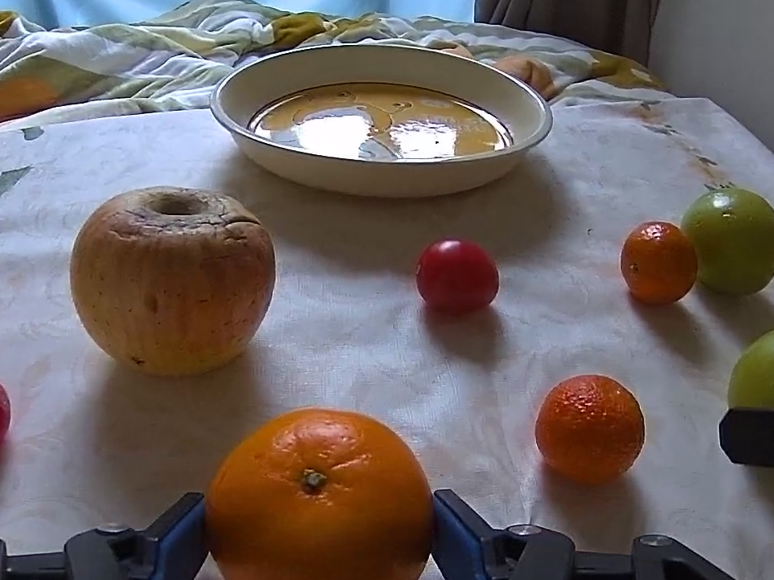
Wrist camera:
Q: Look at the cream plate seen at (384, 174). Is the large orange seen at (318, 516) farther from the camera than that, or closer?
A: Closer.
Q: With the cream plate seen at (384, 174) as the fixed target, is the large orange seen at (318, 516) moved down or up in the image?
A: Up.
Q: vertically in the picture, does the yellowish apple go down or up to reach the large orange seen at (318, 516)?
A: Down.
Q: If a person carried the yellowish apple to the cream plate seen at (384, 174), would they be moving it farther from the camera or closer to the camera?
A: Farther.
Q: If the robot picked up the cream plate seen at (384, 174), would it need to carry it left or right to reach the yellowish apple?
A: Left.
Q: Seen from the wrist camera, is moving the large orange seen at (318, 516) toward the yellowish apple a move to the right or to the left?
A: Left.
